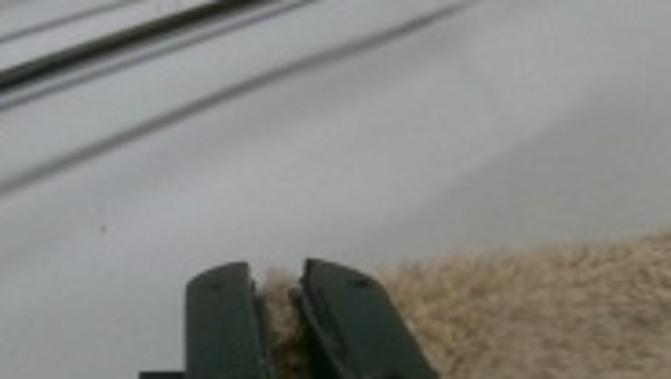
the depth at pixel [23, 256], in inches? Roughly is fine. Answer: roughly 6 in
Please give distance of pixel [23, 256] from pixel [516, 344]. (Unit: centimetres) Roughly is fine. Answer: roughly 10 cm
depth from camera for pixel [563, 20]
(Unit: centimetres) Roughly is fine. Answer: roughly 29 cm
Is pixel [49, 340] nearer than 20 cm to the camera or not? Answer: yes
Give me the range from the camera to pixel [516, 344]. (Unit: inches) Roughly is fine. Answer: roughly 5 in
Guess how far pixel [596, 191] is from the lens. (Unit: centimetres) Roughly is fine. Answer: roughly 24 cm
